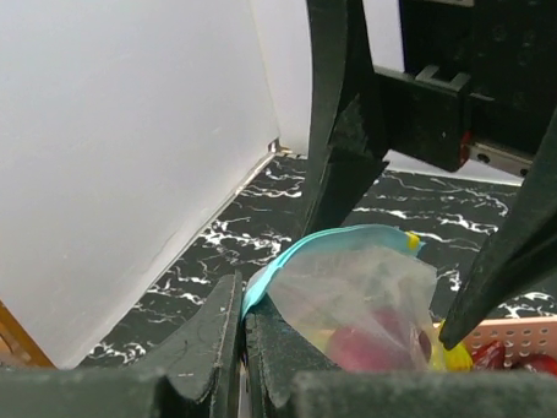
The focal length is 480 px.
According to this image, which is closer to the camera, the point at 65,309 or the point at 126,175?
the point at 65,309

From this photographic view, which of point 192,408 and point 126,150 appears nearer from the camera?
point 192,408

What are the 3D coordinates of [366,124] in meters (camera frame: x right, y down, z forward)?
(0.040, -0.038, 0.224)

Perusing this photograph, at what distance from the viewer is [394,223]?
741 millimetres

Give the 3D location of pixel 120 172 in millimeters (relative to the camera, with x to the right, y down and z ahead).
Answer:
(-236, -55, 707)

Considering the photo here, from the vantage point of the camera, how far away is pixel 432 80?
20.8 centimetres

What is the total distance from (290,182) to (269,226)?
125 millimetres

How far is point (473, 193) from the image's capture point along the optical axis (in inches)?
29.89

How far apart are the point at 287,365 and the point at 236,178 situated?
0.860 meters

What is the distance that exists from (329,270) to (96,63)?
1.967ft

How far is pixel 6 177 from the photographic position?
56.7 cm

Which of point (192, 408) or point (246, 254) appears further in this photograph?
point (246, 254)

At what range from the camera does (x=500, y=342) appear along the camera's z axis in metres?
0.472

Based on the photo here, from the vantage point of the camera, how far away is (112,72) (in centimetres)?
67.5

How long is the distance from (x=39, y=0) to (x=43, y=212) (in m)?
0.262

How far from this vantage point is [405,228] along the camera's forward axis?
0.727 meters

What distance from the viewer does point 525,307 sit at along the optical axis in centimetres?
57.4

